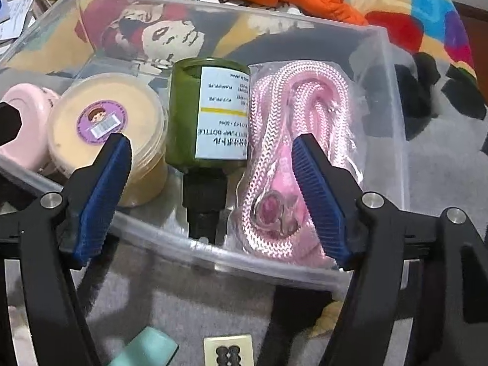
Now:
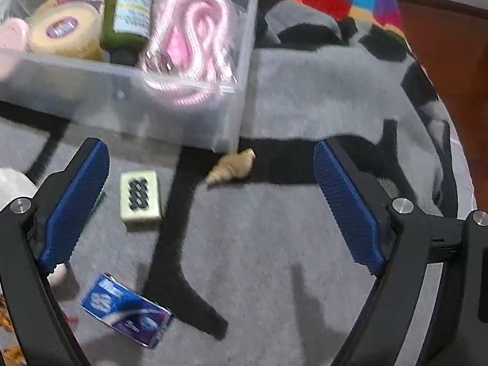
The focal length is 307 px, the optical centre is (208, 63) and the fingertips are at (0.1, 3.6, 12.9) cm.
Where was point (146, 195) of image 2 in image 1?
[239, 365]
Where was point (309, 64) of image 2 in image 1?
[429, 163]
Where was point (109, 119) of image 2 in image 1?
[174, 247]
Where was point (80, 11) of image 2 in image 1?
[129, 89]
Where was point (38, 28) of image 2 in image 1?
[64, 117]
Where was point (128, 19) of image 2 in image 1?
[219, 135]
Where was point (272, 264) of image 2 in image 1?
out of view
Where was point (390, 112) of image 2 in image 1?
out of view
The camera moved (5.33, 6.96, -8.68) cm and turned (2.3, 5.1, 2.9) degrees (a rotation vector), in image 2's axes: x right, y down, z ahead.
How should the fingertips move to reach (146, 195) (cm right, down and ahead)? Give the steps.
Match in image 1: (239, 365)
Lens distortion: too large to triangulate
Depth ≈ 17.7 cm
Right of the camera ≈ -3.9 cm
Down from the camera ≈ 8.2 cm
From the fingertips = (right, down, depth) − fingertips = (-3.9, 8.2, 17.7) − (0.1, 3.6, 12.9) = (-4.0, 4.6, 4.8) cm
Between the fingers? no
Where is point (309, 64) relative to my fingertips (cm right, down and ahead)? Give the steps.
Match in image 1: (429, 163)
Lens distortion: too large to triangulate
Depth ≈ 27.1 cm
Right of the camera ≈ 9.3 cm
Down from the camera ≈ 0.1 cm
From the fingertips = (right, down, depth) − fingertips = (9.3, 0.1, 27.1) − (0.1, 3.6, 12.9) = (9.2, -3.5, 14.2) cm
Between the fingers? no
